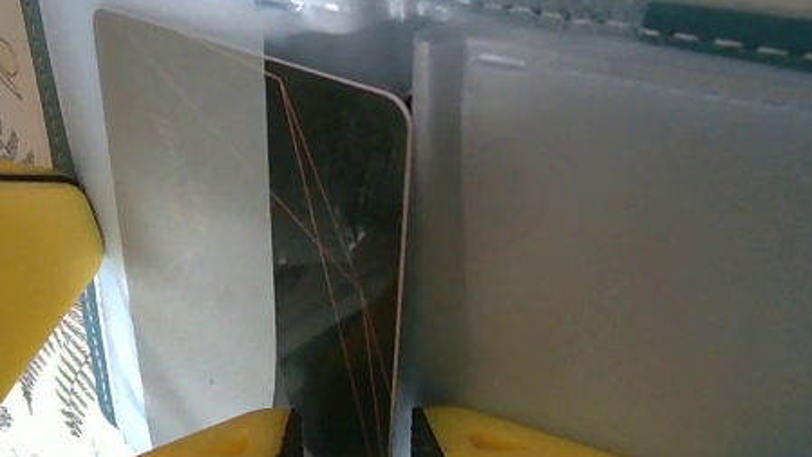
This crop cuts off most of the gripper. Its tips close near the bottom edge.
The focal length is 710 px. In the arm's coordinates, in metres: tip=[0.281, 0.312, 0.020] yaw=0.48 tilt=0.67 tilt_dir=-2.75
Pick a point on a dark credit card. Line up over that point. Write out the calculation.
Dark credit card: at (333, 261)
Spot straight below the gripper: (365, 434)
Gap right in the image ≈ -0.005 m
Gap up in the image ≈ 0.025 m
Image right, in the arm's axes = (cos(yaw), sin(yaw)) = (cos(0.48), sin(0.48)) = (0.887, 0.462)
Image up, in the arm's axes = (-sin(yaw), cos(yaw)) = (-0.462, 0.887)
Move = gap right × image right + gap up × image up = -0.005 × (0.887, 0.462) + 0.025 × (-0.462, 0.887) = (-0.016, 0.020) m
Target = tip + move = (0.281, 0.312) + (-0.016, 0.020) = (0.265, 0.332) m
Length of the move = √((-0.016)² + 0.020²) = 0.026 m
Lined up before moving (within 0.02 m)? 0.026 ≥ 0.02, so no
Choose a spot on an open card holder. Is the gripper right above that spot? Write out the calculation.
Open card holder: at (782, 44)
Spot straight below the gripper: (365, 434)
Gap right in the image ≈ 0.038 m
Gap up in the image ≈ 0.056 m
Image right, in the arm's axes = (cos(yaw), sin(yaw)) = (cos(0.48), sin(0.48)) = (0.887, 0.462)
Image up, in the arm's axes = (-sin(yaw), cos(yaw)) = (-0.462, 0.887)
Move = gap right × image right + gap up × image up = 0.038 × (0.887, 0.462) + 0.056 × (-0.462, 0.887) = (0.008, 0.067) m
Target = tip + move = (0.281, 0.312) + (0.008, 0.067) = (0.289, 0.379) m
Length of the move = √(0.008² + 0.067²) = 0.067 m
Lined up (within 0.02 m)? 0.067 ≥ 0.02, so no
